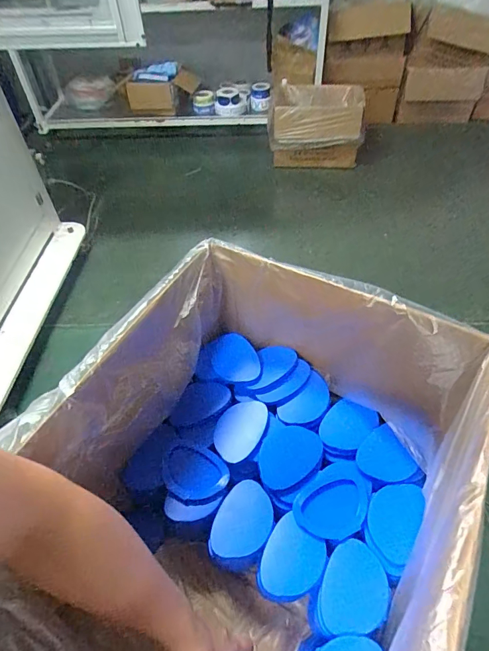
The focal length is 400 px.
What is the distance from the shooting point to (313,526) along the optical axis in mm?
491

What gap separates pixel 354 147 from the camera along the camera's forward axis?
7.107ft

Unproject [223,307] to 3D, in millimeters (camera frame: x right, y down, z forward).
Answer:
(-33, -28, 640)

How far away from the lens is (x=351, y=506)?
50.1cm

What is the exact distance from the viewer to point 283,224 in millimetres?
2537

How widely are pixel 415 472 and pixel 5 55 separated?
262.7 centimetres

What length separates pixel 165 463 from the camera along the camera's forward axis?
1.712 feet

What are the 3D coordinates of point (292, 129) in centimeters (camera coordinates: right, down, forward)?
(26.0, -106.2, 218.8)

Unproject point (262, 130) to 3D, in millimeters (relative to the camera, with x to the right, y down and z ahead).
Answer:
(111, -1238, 2568)

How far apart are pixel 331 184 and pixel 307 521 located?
6.824ft

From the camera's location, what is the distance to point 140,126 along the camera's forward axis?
2.364m

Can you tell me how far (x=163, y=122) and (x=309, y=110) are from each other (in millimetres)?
850

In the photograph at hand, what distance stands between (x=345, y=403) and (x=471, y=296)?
1392 millimetres

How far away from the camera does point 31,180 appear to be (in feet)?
5.696

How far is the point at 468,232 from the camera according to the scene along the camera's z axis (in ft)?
6.751

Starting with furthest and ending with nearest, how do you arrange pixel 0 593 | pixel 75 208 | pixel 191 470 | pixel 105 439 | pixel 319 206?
pixel 319 206, pixel 75 208, pixel 191 470, pixel 105 439, pixel 0 593

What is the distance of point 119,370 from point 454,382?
14.68 inches

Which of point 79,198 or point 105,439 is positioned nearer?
point 105,439

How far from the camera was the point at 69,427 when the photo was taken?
398mm

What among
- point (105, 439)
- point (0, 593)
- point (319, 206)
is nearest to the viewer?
point (0, 593)

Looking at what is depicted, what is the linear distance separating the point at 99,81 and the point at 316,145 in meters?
1.184

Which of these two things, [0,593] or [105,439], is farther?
[105,439]
